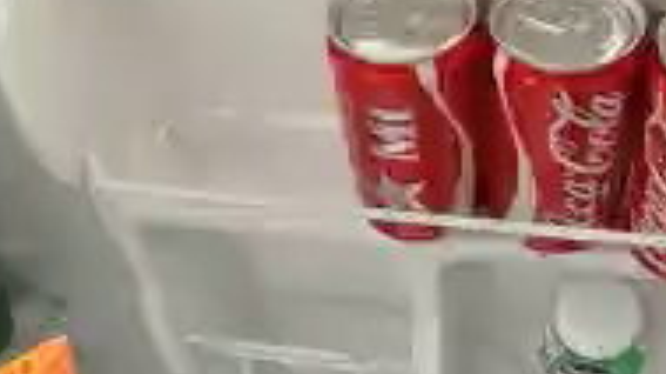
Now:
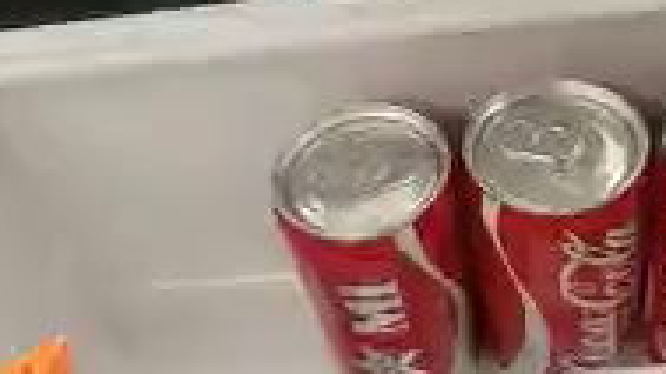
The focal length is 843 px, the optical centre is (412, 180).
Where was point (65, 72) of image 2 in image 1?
out of view
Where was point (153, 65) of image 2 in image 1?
out of view
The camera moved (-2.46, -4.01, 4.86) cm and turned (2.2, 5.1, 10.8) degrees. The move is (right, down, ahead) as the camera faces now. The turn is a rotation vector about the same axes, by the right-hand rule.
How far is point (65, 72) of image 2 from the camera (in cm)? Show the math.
Same point in image 1: out of view, so can't triangulate
Depth by eye ≈ 25.1 cm
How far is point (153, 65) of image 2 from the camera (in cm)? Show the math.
Same point in image 1: out of view, so can't triangulate
Depth by eye ≈ 25.0 cm
